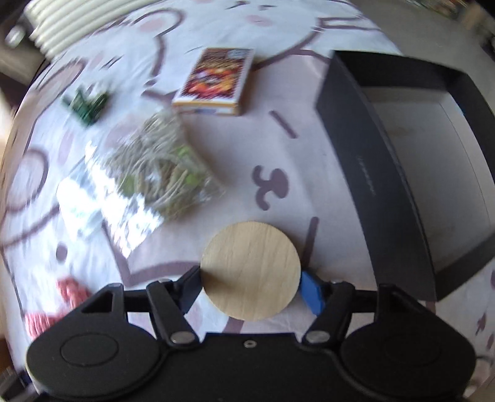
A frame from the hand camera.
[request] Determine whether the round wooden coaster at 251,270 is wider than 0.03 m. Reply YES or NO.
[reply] YES
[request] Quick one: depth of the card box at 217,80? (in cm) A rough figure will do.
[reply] 19 cm
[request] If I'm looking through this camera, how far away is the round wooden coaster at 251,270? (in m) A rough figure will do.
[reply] 0.13 m
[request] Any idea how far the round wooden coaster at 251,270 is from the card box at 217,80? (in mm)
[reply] 174 mm
